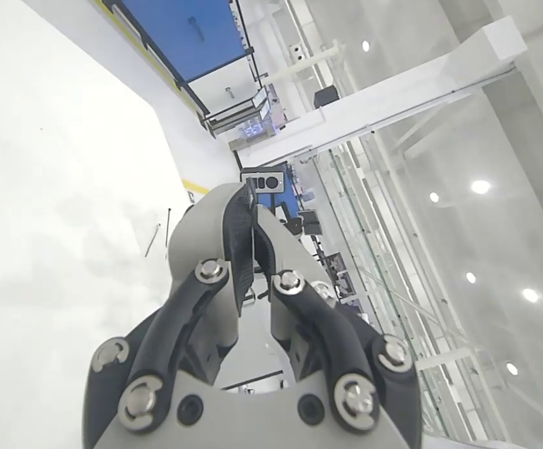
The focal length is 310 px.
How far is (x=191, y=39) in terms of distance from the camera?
91.37 inches

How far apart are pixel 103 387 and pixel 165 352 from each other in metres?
0.016

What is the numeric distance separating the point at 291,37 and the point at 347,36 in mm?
963

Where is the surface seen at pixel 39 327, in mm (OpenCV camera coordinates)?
(-221, 97, 261)

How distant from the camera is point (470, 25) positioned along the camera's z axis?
120.52 inches

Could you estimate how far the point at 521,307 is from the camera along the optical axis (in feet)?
12.453

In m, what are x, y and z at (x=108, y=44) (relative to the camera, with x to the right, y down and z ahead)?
(-1.027, -1.132, 1.661)

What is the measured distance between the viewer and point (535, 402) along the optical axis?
13.128ft

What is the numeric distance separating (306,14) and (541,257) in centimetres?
514.9

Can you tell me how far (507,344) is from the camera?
4190 mm

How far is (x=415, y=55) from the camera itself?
12.166ft

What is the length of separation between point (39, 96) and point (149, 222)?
25.2cm

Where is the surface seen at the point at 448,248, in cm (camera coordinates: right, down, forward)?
(270.7, 35.7, 466.3)

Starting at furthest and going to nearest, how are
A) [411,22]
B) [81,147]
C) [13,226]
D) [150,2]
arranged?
[411,22], [150,2], [81,147], [13,226]

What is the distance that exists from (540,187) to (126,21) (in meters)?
4.220

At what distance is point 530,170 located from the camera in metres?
3.168

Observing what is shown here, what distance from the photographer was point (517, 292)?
3.765m

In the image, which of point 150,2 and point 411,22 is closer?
point 150,2

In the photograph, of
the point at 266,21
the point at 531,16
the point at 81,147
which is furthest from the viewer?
the point at 266,21

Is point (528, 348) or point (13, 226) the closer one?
point (13, 226)

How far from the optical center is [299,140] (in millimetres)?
4011

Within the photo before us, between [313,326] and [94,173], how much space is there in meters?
0.445
